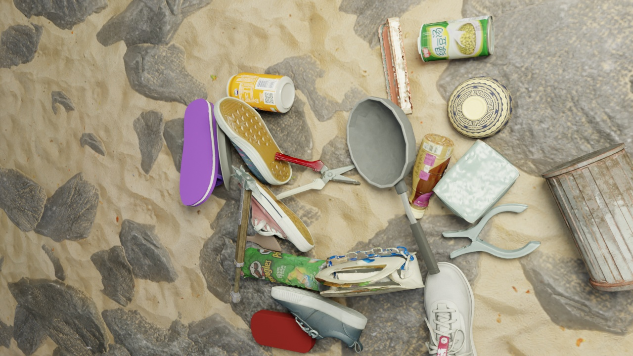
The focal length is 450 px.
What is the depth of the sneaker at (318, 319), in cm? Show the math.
Opposite edges: (271, 294), (361, 334)
Physical span across the line of sight ≈ 21.9 cm
Span in the image = √((361 - 271)² + (334 - 294)²) = 98 px
Depth = focal length · physical span / span in the image = 450 · 21.9 / 98 = 100.6 cm
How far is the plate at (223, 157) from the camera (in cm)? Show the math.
Opposite edges: (221, 130), (228, 189)
Physical span across the line of sight ≈ 13.8 cm
Span in the image = √((228 - 221)² + (189 - 130)²) = 59 px
Depth = focal length · physical span / span in the image = 450 · 13.8 / 59 = 105.3 cm
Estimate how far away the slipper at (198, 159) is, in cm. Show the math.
Opposite edges: (200, 98), (200, 204)
Physical span across the line of sight ≈ 26.2 cm
Span in the image = 204 - 98 = 106 px
Depth = focal length · physical span / span in the image = 450 · 26.2 / 106 = 111.2 cm
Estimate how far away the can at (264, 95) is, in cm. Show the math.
Opposite edges: (226, 87), (295, 95)
Physical span across the line of sight ≈ 15.4 cm
Span in the image = √((295 - 226)² + (95 - 87)²) = 69 px
Depth = focal length · physical span / span in the image = 450 · 15.4 / 69 = 100.4 cm
